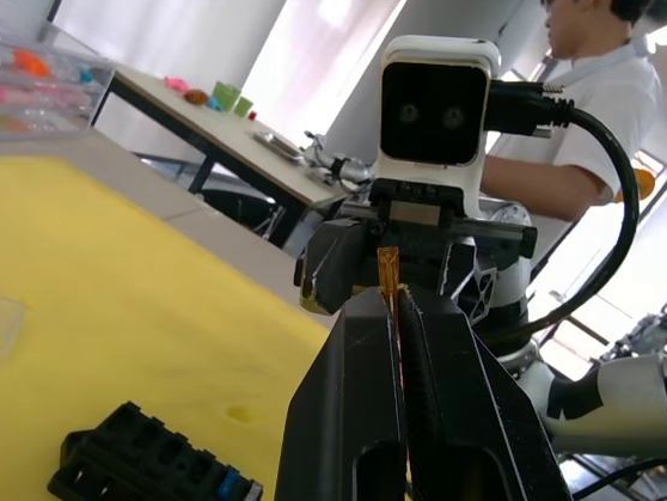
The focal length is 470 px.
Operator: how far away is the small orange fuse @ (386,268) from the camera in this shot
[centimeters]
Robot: Close to 10 centimetres.
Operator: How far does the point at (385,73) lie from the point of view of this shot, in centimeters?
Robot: 18 centimetres.
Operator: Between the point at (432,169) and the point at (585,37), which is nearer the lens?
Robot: Going with the point at (432,169).
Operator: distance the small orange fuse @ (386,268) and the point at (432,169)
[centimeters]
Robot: I get 10 centimetres.
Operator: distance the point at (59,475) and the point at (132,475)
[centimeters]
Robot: approx 3 centimetres
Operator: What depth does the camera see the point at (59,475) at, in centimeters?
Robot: I'd say 21 centimetres.
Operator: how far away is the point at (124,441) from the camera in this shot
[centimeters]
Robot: Depth: 22 centimetres.
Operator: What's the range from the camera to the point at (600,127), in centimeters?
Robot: 20 centimetres.
